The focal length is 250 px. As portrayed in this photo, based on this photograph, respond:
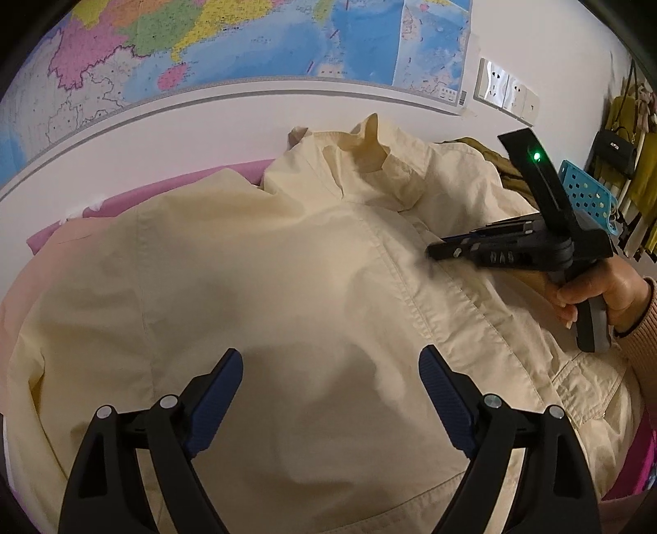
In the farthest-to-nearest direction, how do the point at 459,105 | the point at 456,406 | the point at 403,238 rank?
1. the point at 459,105
2. the point at 403,238
3. the point at 456,406

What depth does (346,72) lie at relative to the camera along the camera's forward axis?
24.9 cm

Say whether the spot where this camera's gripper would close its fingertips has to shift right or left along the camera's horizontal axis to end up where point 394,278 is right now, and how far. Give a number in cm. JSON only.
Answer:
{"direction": "right", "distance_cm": 5.0}

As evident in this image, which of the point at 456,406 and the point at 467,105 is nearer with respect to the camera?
the point at 456,406

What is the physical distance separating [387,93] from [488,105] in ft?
0.783

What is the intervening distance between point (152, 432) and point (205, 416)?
0.022 metres

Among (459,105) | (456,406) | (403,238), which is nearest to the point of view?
(456,406)

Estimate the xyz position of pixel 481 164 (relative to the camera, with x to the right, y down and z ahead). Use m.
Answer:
(0.177, -0.133, 0.233)

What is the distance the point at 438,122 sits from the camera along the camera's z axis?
0.338 metres

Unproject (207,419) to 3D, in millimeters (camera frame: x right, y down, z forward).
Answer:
(-42, 49, 70)

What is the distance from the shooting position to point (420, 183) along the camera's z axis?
0.859ft

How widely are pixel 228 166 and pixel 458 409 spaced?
33.4 cm

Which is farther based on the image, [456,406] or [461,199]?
[461,199]

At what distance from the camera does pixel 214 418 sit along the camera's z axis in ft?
0.246

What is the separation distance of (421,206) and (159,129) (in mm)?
337

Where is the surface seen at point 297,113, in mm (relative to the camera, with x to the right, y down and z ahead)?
(-42, -212, 275)

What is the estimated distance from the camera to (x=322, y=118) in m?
0.291

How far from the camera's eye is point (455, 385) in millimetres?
75

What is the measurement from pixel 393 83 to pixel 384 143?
12.1 centimetres

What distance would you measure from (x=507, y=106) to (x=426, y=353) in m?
0.563

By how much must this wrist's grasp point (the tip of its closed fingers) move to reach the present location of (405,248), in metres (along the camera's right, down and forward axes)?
(0.068, -0.061, 0.087)

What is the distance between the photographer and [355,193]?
275 mm

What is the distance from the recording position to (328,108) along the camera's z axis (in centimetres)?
28.2

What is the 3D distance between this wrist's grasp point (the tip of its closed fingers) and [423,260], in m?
0.125

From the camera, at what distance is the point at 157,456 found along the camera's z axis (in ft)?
0.137

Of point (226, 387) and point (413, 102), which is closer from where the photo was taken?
point (226, 387)

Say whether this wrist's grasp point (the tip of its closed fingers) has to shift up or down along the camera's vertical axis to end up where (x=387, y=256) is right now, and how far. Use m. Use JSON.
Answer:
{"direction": "up", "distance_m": 0.053}
